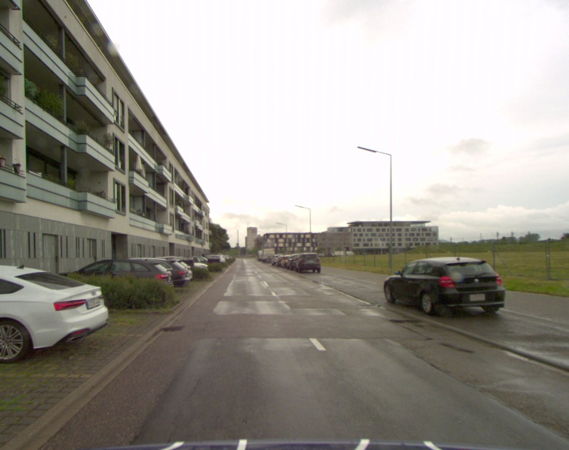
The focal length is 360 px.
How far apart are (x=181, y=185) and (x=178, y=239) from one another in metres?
10.0

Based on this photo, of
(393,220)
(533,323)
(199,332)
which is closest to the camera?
(199,332)

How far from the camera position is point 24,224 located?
1522 centimetres

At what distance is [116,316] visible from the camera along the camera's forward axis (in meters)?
9.11

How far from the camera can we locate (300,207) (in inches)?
2190

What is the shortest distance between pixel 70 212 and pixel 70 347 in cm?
1766

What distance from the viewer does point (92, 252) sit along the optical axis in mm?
22723

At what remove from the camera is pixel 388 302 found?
12.0 meters

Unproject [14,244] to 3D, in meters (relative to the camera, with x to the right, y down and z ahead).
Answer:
(-11.79, 0.81, 14.43)

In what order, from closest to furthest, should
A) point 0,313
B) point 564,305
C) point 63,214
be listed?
point 0,313 < point 564,305 < point 63,214

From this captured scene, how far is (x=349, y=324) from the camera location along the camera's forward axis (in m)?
9.01

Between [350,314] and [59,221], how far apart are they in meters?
16.3

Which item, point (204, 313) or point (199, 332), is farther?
point (204, 313)

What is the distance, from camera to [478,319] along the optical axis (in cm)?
917

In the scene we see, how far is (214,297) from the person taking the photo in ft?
45.6

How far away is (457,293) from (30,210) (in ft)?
57.3

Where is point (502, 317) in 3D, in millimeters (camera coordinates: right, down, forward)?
(5315, 2333, 9447)

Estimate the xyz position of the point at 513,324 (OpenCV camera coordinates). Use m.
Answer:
(5.18, 2.33, 8.79)

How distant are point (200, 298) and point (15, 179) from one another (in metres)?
9.27

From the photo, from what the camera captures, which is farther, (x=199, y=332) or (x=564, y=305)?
(x=564, y=305)

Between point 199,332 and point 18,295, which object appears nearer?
point 18,295

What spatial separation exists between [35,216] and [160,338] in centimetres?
1303

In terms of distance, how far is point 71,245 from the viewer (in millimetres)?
19629
